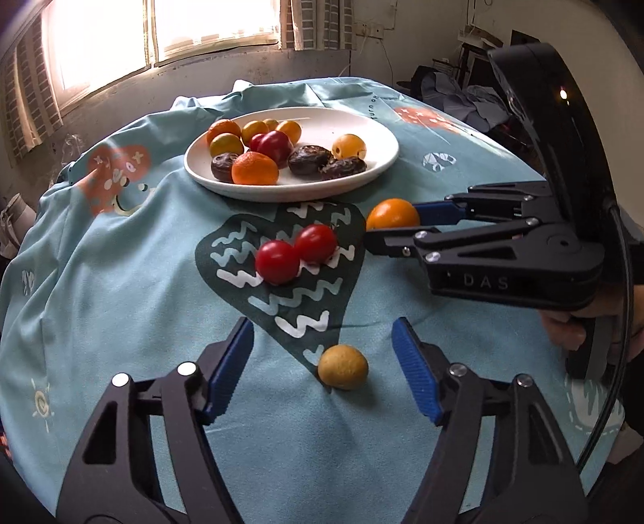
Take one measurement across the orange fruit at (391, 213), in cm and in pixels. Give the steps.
True span ≈ 3.6 cm
Opposite edges: (367, 216), (417, 211)
Span in pixels = √((417 - 367)² + (216 - 211)²) = 50 px
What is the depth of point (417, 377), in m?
0.078
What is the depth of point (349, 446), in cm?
10.5
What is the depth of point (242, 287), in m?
0.168
